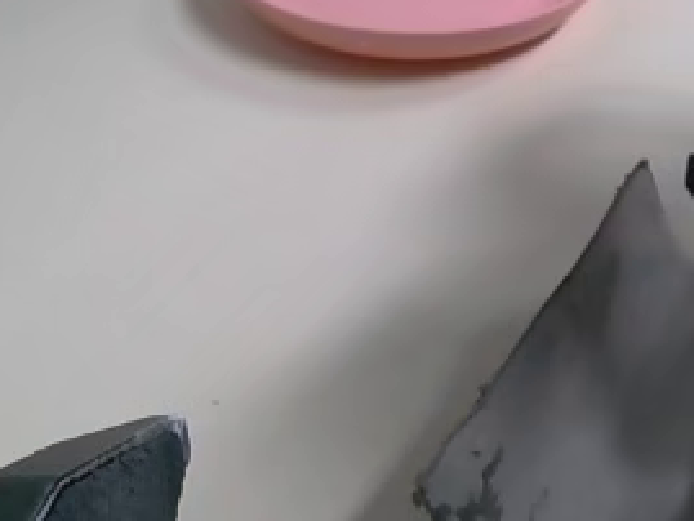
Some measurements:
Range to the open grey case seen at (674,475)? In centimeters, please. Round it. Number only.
28
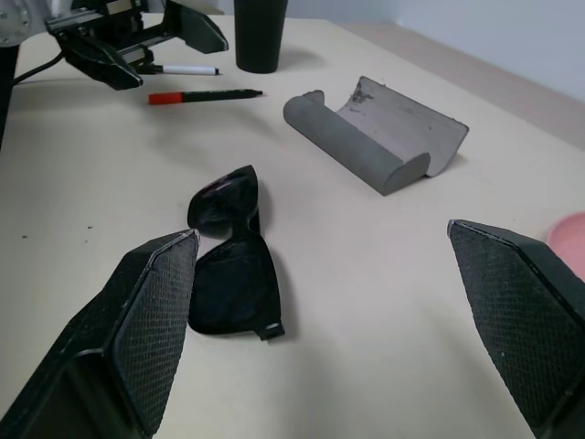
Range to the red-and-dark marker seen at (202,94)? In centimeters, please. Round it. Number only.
41
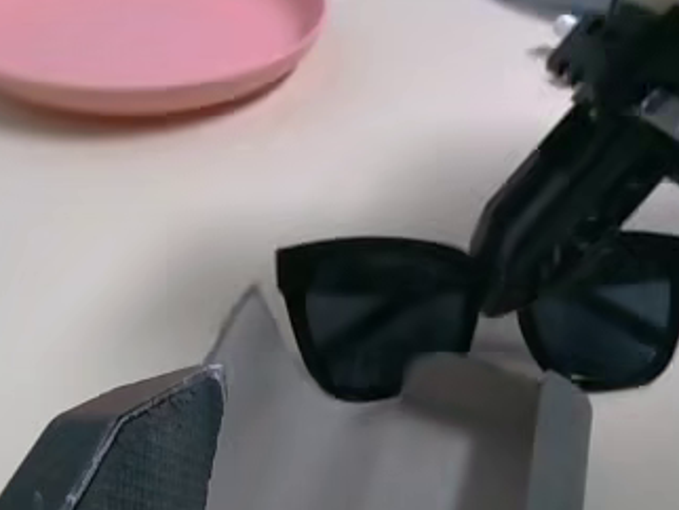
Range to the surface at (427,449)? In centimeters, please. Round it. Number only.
25
